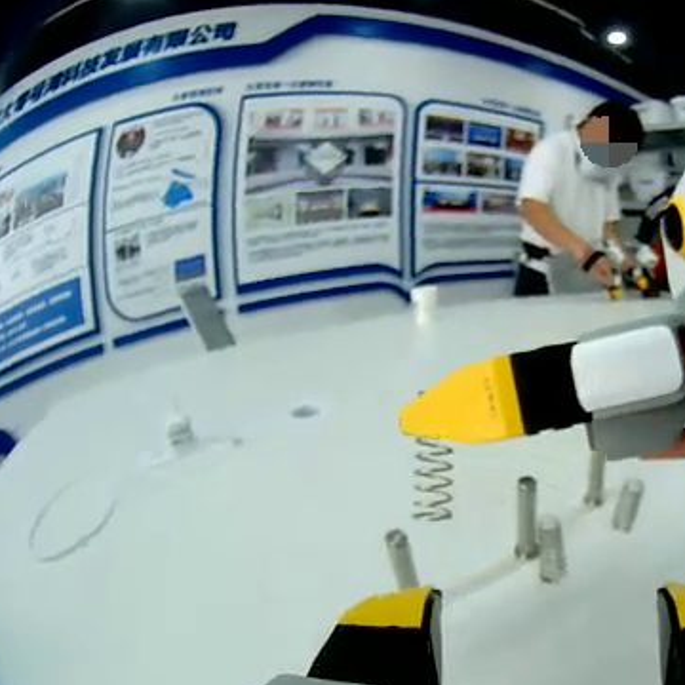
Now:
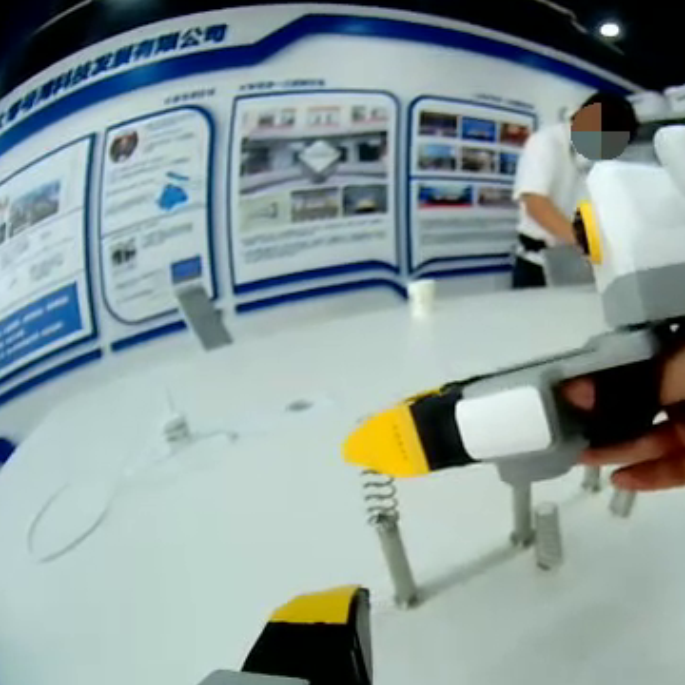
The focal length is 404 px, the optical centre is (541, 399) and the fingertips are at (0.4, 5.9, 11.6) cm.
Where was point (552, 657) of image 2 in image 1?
[549, 667]
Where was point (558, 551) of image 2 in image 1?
[561, 564]
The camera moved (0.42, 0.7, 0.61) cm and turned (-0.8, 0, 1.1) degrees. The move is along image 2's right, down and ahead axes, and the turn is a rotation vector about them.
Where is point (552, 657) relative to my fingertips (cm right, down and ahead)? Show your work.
Match in image 1: (549, 667)
Lens distortion: too large to triangulate
Depth by eye ≈ 16.8 cm
Right of the camera ≈ 0.5 cm
Down from the camera ≈ 12.6 cm
Offset = (right, down, depth) − fingertips = (0.5, 12.6, 16.8) − (0.4, 5.9, 11.6) = (0.1, 6.7, 5.2) cm
Between the fingers? no
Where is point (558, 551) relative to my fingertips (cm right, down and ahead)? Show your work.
Match in image 1: (561, 564)
Lens distortion: small
Corrected for the turn = (561, 564) rotated by (0.8, 0, -1.1) degrees = (564, 557)
Disparity in x = 564 − 558 = 6 px, too small to triangulate
Depth by eye ≈ 23.4 cm
Right of the camera ≈ 1.0 cm
Down from the camera ≈ 9.3 cm
Offset = (right, down, depth) − fingertips = (1.0, 9.3, 23.4) − (0.4, 5.9, 11.6) = (0.6, 3.4, 11.8) cm
Between the fingers? no
